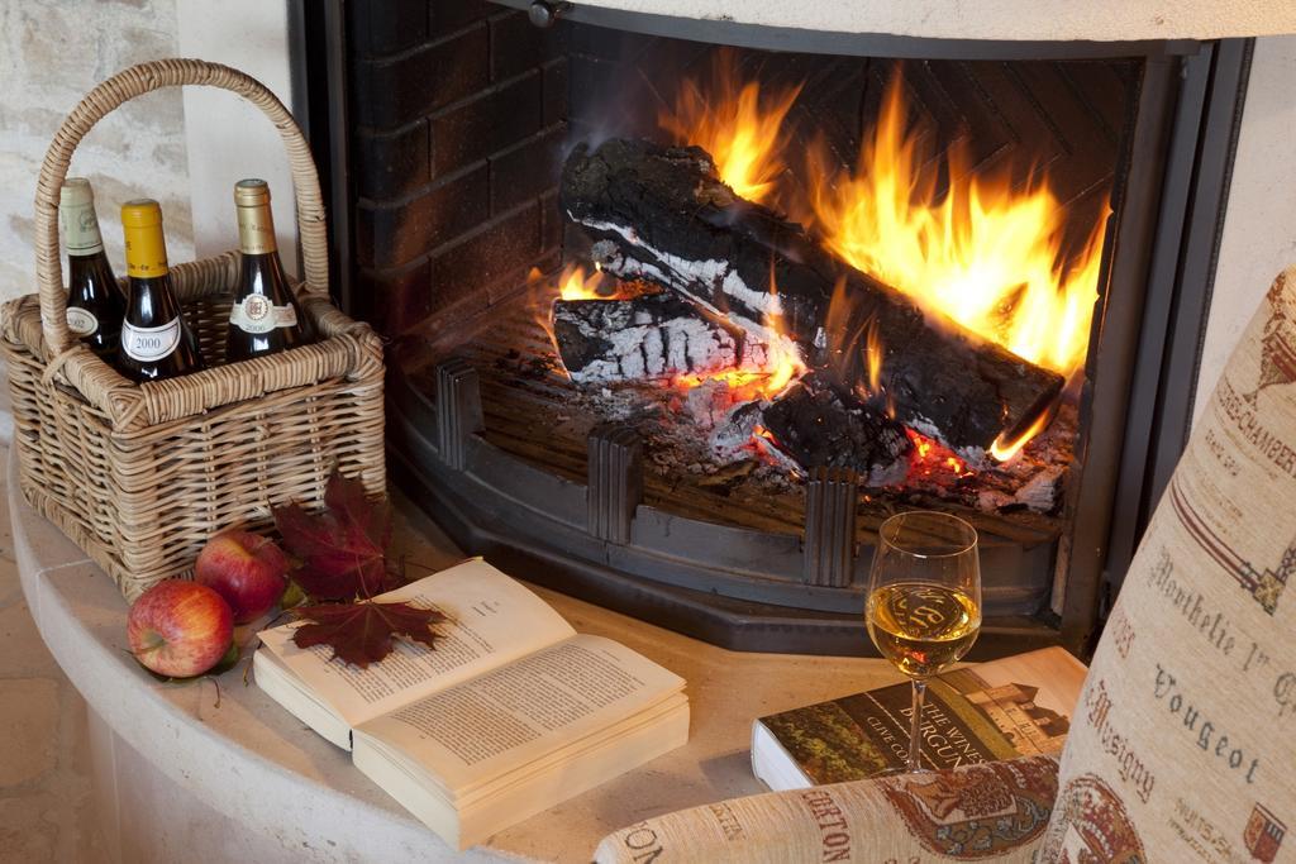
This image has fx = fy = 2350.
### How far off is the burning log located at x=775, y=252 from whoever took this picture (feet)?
6.6 feet.

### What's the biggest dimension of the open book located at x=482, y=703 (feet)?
1.0 feet.

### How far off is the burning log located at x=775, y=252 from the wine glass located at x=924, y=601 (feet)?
1.8 feet.

